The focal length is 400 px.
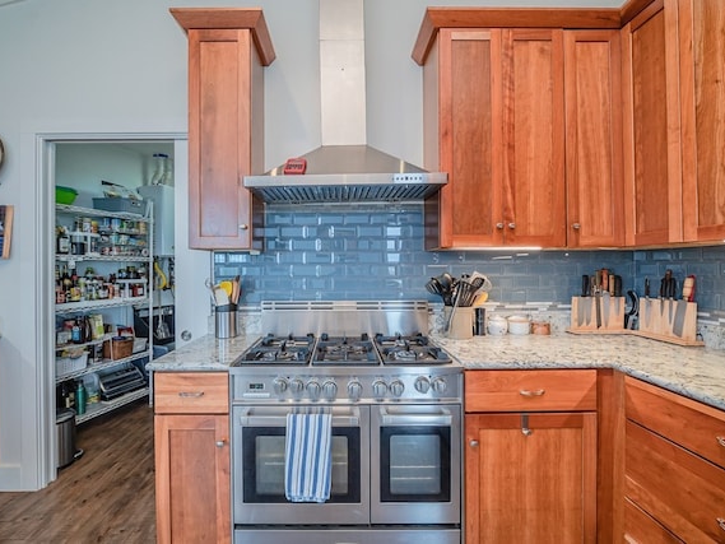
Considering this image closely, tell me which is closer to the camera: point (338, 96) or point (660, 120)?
point (660, 120)

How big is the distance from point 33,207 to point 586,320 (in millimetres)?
3334

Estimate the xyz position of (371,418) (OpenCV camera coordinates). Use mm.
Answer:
(36, 599, 1635)

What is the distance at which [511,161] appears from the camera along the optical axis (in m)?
1.98

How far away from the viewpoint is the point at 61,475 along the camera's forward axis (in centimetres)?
258

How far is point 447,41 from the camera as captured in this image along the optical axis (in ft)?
6.47

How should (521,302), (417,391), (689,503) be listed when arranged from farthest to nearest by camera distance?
(521,302)
(417,391)
(689,503)

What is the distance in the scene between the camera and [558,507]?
164 centimetres

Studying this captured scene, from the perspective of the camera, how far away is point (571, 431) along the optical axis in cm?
165

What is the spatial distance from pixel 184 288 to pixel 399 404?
1.50m

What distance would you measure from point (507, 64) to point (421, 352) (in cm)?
146

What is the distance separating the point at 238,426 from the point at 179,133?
1735 millimetres

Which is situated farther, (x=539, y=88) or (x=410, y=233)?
(x=410, y=233)

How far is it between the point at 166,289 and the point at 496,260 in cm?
385

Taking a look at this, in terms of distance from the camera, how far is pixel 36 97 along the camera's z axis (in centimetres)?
241

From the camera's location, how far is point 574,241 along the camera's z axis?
6.60ft

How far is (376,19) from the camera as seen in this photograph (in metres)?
2.39

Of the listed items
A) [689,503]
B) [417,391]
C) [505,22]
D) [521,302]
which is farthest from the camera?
[521,302]

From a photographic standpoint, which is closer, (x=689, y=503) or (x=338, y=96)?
(x=689, y=503)

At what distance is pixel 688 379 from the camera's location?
1338 mm

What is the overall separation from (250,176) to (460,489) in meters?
1.67

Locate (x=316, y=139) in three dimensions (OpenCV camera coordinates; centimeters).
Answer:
(-27, -78, 237)

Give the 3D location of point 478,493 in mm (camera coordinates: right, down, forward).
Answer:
(469, 899, 1630)
